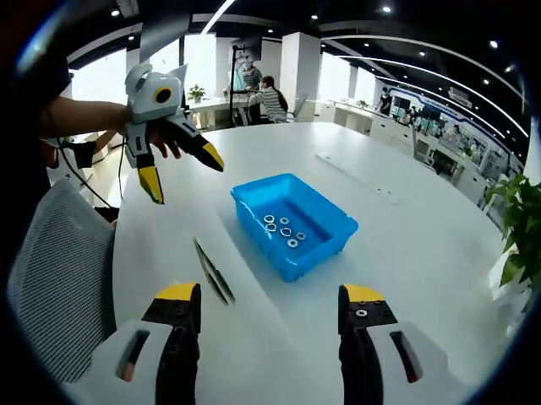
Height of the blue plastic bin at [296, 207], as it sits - 2.2 in
